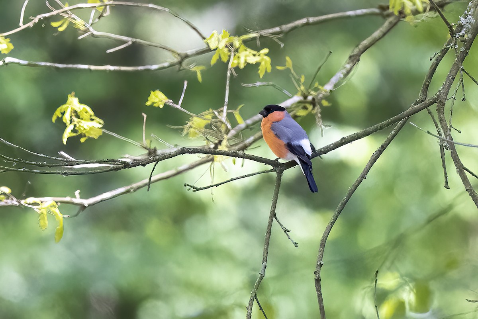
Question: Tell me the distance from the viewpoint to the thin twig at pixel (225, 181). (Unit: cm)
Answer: Around 95.9 cm.

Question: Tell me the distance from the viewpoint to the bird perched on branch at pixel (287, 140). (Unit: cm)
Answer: Around 114.1 cm.

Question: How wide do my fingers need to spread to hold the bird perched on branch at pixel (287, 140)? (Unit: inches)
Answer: Around 2.5 in.

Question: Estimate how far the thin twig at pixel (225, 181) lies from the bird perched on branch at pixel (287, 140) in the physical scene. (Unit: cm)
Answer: Around 21.8 cm.

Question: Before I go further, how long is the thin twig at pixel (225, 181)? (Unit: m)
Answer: Around 0.123 m.

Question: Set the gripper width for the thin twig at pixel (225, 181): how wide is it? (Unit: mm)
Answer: Around 4 mm.

